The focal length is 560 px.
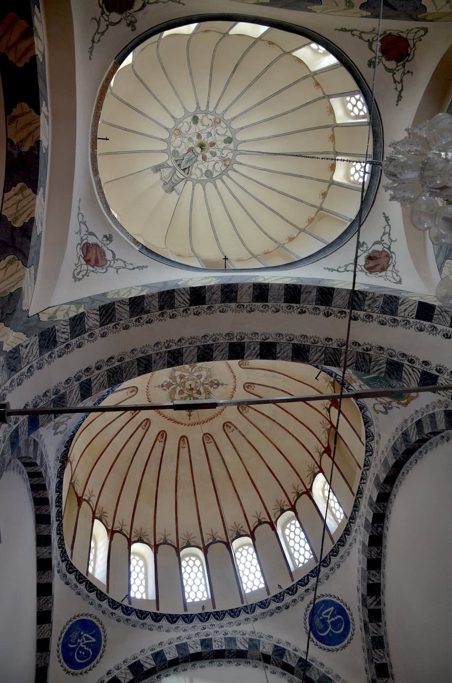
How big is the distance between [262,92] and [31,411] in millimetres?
5871

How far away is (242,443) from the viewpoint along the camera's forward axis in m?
10.7

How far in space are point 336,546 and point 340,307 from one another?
4.51 metres

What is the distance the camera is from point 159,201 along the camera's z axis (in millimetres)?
8523

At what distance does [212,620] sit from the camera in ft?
30.7

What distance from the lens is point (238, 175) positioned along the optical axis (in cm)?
861

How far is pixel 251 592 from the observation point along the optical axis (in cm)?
977

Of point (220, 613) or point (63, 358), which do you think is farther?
point (220, 613)

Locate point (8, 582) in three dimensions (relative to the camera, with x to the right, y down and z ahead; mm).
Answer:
(-2778, 3078, 7152)

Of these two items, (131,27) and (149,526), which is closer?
(131,27)

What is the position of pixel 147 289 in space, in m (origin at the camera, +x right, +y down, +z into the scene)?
(-0.92, -0.61, 6.60)

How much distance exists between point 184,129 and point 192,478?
6.25 metres

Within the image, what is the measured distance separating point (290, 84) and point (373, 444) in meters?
5.29

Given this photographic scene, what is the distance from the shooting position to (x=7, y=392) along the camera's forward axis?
530cm

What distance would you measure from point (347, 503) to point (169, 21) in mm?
7432

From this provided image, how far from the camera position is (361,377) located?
7.29 m

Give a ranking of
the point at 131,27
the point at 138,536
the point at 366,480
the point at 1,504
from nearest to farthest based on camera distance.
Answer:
the point at 131,27 → the point at 1,504 → the point at 366,480 → the point at 138,536

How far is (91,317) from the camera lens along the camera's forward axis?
6.17 m

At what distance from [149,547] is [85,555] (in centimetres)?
146

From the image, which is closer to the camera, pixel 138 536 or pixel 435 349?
pixel 435 349

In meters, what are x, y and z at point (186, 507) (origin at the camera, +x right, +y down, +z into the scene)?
(-0.74, 3.16, 10.66)

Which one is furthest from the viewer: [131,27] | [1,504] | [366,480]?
[366,480]

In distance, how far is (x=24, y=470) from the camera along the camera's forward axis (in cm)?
701
